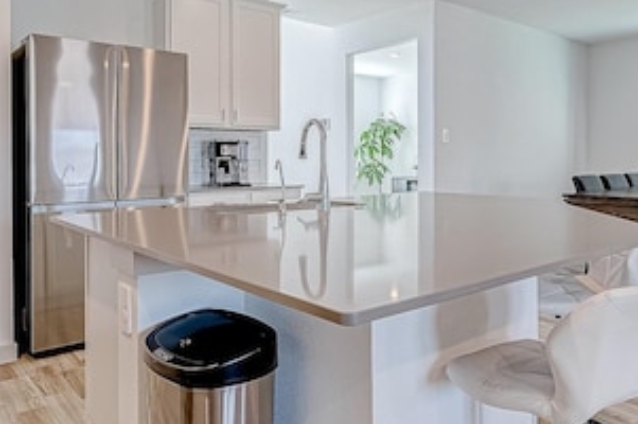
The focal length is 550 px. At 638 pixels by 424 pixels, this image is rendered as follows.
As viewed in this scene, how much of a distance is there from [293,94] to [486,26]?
7.91 ft

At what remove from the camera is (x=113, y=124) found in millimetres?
3475

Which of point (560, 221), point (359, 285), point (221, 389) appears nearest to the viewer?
point (359, 285)

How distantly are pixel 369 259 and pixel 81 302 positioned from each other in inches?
107

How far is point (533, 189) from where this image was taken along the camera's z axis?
6.64 meters

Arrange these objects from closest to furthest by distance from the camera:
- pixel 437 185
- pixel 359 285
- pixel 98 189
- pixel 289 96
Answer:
pixel 359 285 → pixel 98 189 → pixel 437 185 → pixel 289 96

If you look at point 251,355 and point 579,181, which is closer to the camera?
point 251,355

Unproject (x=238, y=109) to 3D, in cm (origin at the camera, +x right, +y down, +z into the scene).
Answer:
(-62, -86, 450)

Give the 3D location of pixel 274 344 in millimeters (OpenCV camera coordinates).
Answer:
(-104, 342, 1536)

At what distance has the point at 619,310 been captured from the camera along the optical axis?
117 cm

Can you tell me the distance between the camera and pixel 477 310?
168cm

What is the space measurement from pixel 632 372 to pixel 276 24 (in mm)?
4056

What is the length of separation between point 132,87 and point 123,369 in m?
2.19

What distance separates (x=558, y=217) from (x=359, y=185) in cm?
533

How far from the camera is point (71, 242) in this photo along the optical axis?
342 cm

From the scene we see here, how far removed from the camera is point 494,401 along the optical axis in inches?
52.7

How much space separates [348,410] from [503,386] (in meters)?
0.40

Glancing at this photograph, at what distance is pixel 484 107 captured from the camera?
19.4ft

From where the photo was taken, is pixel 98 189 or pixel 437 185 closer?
pixel 98 189

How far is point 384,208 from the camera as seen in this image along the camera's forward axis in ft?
8.30

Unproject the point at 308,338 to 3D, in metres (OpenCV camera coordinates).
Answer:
(-0.01, 0.35, 1.61)

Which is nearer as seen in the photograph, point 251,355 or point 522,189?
point 251,355

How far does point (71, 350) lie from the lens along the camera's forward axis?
11.7 feet
